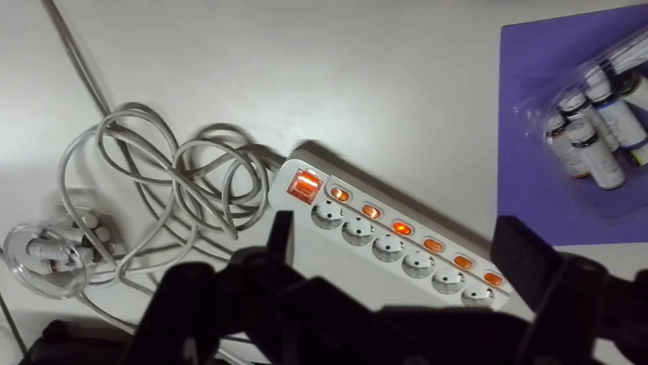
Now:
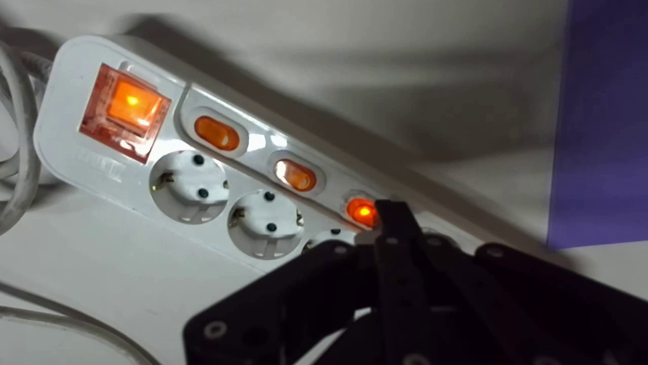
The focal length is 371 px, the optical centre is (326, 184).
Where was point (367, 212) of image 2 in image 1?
[402, 227]
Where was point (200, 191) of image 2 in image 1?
[328, 214]
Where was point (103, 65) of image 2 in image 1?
[299, 169]
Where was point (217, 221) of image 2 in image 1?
[337, 229]
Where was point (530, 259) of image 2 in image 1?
on the gripper
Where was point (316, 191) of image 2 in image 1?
[380, 218]
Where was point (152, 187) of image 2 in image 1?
[311, 213]
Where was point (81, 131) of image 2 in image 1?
[287, 192]
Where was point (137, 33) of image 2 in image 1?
[304, 147]
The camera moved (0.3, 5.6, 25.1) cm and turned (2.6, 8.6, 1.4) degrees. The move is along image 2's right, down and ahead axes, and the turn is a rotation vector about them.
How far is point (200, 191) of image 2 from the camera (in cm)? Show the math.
Match in image 1: (328, 214)
Lens distortion: small
Without the rotation = (328, 214) rotated by (-2.6, -8.6, -1.4) degrees = (273, 232)
Shift in x = 273 - 200 = 73 px
Pixels from centre = 273 - 326 = -53 px
Depth = (focal length * move right - pixels from centre * move ahead) / shift = (371 * 0.3 - (-53) * 25.1) / 73 = (111.3 - (-1330.3)) / 73 = 1441.6 / 73 = 19.7 cm
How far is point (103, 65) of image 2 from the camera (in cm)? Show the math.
Match in image 1: (299, 169)
Lens distortion: small
Without the rotation = (299, 169) rotated by (-2.6, -8.6, -1.4) degrees = (242, 187)
Shift in x = 242 - 103 = 139 px
Pixels from centre = 242 - 326 = -84 px
Depth = (focal length * move right - pixels from centre * move ahead) / shift = (371 * 0.3 - (-84) * 25.1) / 139 = (111.3 - (-2108.4)) / 139 = 2219.7 / 139 = 16.0 cm
